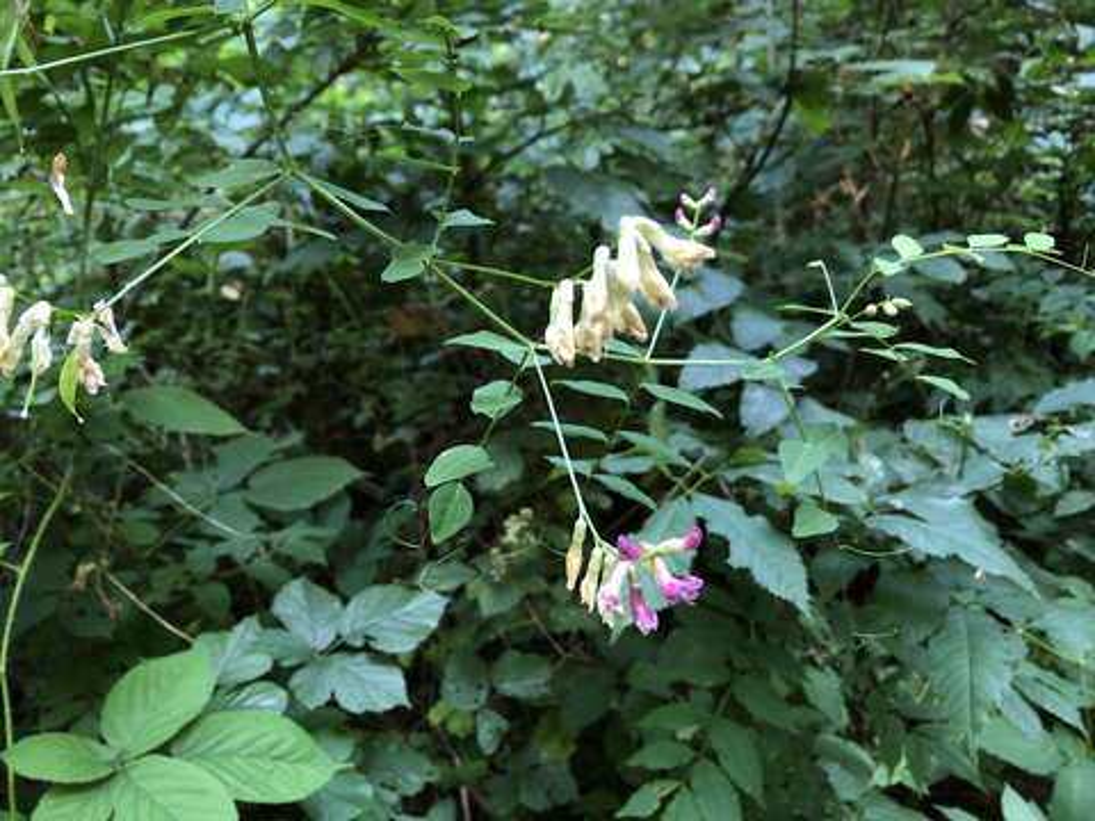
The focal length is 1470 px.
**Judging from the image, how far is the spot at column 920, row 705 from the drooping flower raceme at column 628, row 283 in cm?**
12.7

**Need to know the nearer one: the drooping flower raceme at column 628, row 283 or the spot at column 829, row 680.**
drooping flower raceme at column 628, row 283

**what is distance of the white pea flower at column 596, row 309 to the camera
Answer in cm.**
19.5

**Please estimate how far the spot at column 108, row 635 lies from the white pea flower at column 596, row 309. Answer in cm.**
14.7

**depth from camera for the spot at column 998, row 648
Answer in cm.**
25.5

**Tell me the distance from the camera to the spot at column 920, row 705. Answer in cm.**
27.9

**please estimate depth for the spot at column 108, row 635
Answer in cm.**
29.2

